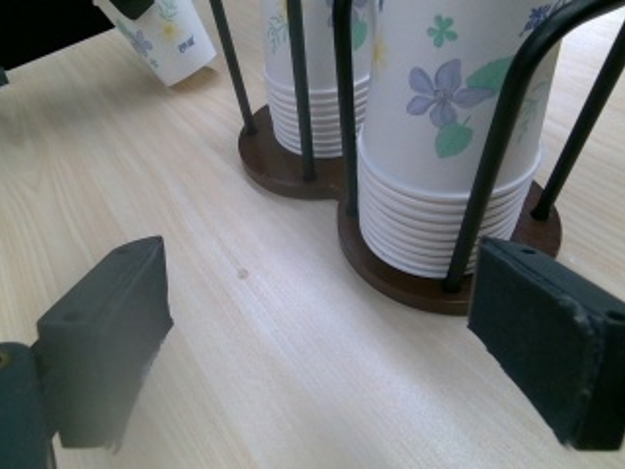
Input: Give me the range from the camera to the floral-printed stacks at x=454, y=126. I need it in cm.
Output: 14.1cm
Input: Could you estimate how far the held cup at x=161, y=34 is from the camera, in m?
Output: 0.316m
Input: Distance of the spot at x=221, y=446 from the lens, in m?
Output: 0.168m
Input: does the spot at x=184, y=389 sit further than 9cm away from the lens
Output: yes
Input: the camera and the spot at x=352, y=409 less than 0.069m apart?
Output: no
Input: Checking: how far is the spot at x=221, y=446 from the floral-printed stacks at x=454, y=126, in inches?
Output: 5.8in
